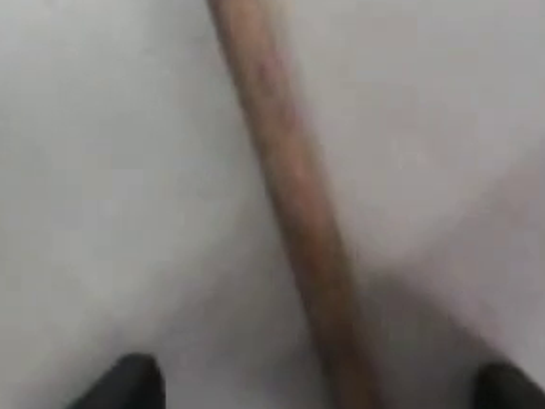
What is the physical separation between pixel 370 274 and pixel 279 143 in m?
0.020

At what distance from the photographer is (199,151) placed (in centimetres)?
10.8

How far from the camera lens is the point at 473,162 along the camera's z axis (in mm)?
106

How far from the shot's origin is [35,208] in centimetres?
11.2

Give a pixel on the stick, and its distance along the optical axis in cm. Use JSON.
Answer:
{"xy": [305, 212], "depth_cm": 10.7}

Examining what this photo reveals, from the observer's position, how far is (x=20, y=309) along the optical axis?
0.381ft

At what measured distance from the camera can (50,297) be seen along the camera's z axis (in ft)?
0.378

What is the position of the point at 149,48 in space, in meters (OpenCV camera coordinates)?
(-0.014, -0.017, 0.104)

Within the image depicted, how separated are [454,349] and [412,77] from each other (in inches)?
1.33

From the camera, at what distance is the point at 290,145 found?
10.5cm

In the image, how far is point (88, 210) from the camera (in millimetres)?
111

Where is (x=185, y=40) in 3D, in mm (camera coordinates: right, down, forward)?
(-10, -18, 104)

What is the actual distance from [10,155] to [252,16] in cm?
3.3

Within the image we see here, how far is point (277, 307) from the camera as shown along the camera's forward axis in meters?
0.113
